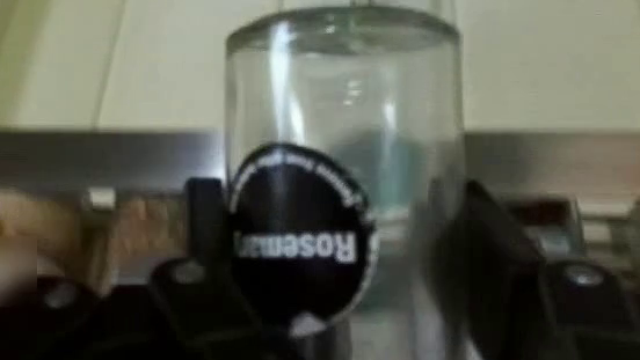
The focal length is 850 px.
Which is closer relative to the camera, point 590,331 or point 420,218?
point 590,331

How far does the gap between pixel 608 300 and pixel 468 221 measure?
0.04 metres

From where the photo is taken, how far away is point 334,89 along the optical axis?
14.5 centimetres

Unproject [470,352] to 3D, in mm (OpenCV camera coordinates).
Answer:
(27, 31, 164)

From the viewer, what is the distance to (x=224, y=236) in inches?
5.58

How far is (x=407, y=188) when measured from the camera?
0.486ft

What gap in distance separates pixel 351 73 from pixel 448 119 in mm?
20

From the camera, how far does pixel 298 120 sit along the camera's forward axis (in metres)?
0.14

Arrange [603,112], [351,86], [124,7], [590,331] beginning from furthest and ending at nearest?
[124,7], [603,112], [351,86], [590,331]

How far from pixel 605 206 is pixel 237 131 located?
0.630 ft

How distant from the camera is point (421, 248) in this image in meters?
0.15

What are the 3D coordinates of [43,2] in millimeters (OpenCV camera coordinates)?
(-147, -95, 433)

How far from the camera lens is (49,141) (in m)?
0.28

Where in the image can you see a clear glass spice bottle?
[353, 90]

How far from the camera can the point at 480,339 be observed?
0.15m

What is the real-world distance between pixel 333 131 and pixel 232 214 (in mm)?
23

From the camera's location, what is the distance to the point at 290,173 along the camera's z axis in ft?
0.48

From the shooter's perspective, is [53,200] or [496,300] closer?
[496,300]
